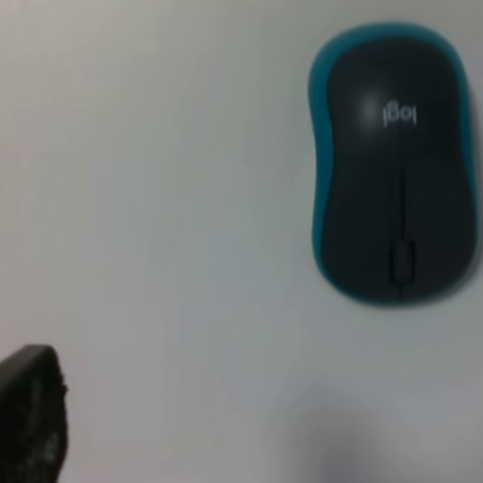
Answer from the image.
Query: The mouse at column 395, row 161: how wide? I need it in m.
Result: 0.055 m
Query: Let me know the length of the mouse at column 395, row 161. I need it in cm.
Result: 9.4 cm
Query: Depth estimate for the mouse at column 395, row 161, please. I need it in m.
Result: 0.214 m
